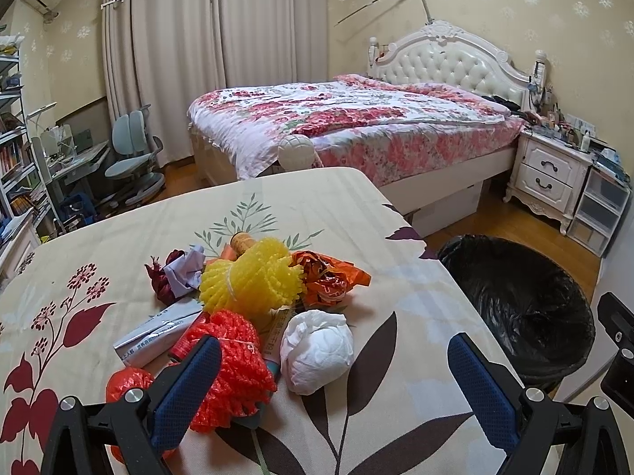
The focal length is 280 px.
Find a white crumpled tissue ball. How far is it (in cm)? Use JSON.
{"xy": [316, 352], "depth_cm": 15.5}
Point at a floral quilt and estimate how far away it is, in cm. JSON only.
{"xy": [357, 119], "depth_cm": 80.6}
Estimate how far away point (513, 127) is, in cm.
129.2
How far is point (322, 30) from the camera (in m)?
2.443
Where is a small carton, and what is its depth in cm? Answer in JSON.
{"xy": [156, 333], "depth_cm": 17.5}
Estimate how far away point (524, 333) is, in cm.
37.0
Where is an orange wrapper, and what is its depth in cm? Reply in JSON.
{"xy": [329, 279], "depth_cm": 19.6}
